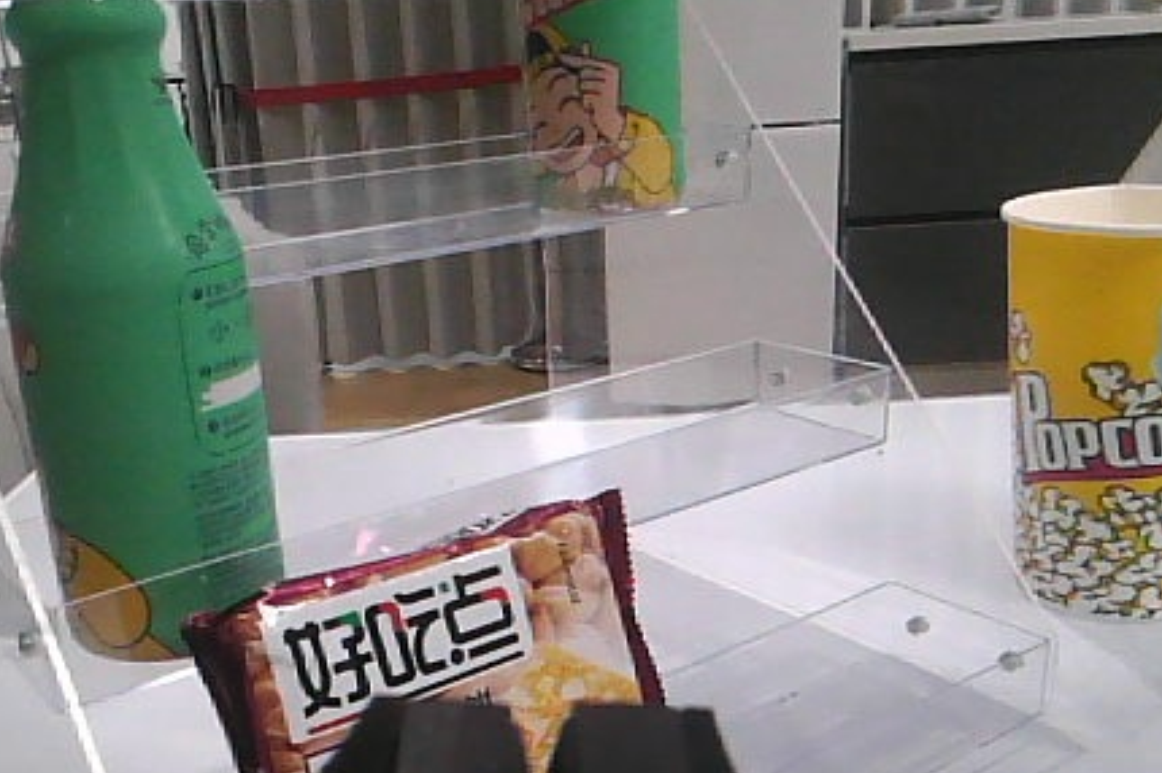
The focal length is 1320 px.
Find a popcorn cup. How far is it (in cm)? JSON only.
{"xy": [1120, 455], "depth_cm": 56.0}
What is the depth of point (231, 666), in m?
0.347
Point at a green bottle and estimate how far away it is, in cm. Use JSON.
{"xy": [122, 266], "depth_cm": 34.6}
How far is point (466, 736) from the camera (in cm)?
10.9
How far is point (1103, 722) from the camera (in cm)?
51.2
